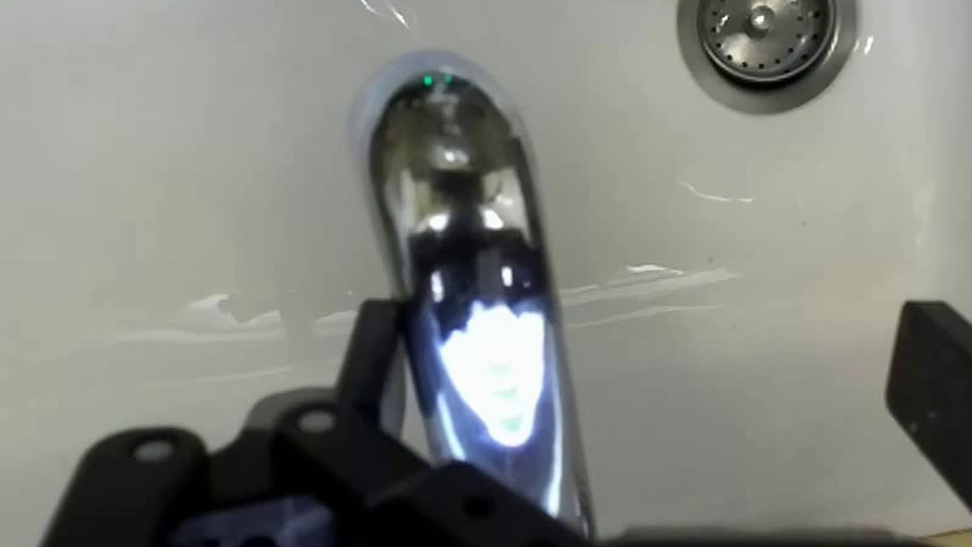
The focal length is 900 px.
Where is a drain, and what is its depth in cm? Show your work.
Pixel: (768, 26)
Endpoints: (678, 16), (852, 16)
Span in pixels = 852 − 678 = 174 px
Physical span ≈ 10.5 cm
Distance = focal length × physical span / span in pixels = 900 × 10.5 / 174 = 54.3 cm
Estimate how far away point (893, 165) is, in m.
0.544
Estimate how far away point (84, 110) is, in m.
0.479
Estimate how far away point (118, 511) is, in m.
0.096
